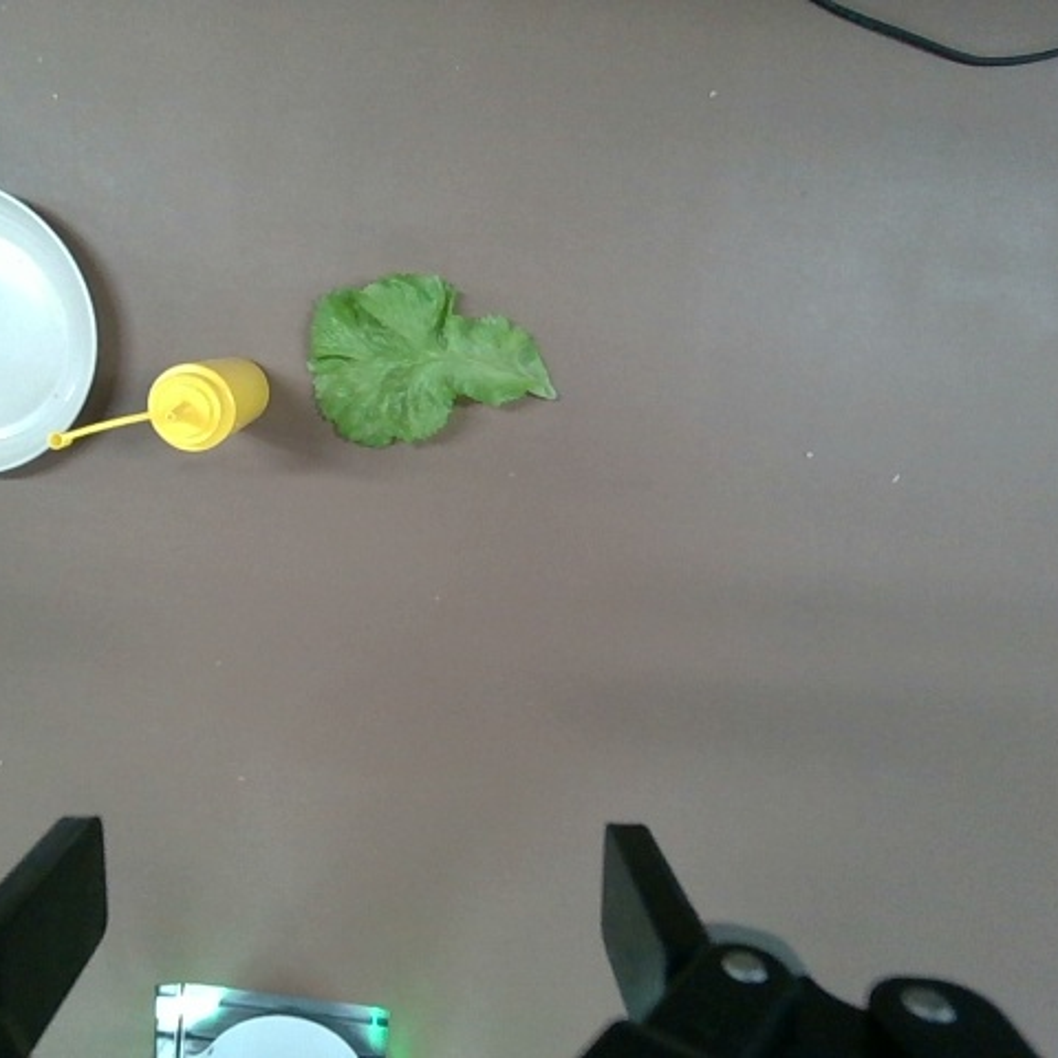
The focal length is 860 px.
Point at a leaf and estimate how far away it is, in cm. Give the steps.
Position in the image: (395, 353)
Opposite edges: (314, 386), (509, 323)
Span in pixels = √((509 - 314)² + (386 - 323)²) = 205 px
Physical span ≈ 14.1 cm
Distance = focal length × physical span / span in pixels = 860 × 14.1 / 205 = 59.2 cm
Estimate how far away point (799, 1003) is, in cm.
10.0
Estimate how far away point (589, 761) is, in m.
0.660
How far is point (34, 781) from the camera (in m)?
0.677
